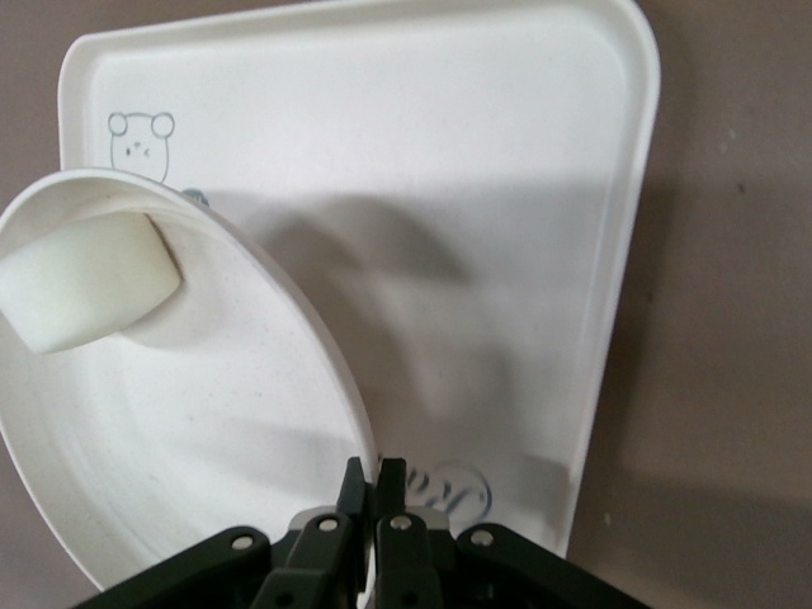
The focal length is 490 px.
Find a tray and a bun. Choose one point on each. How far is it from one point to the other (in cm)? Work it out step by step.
Tray: at (508, 189), depth ≈ 15.9 cm
Bun: at (85, 281), depth ≈ 16.7 cm
Gap in the image plane ≈ 14.6 cm
Depth gap = 16.7 − 15.9 = 0.8 cm
Distance = √(gap in the image plane² + depth gap²) = √(14.6² + 0.8²) = 14.6 cm
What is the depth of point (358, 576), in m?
0.128
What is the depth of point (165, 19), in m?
0.244
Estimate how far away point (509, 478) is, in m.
0.171
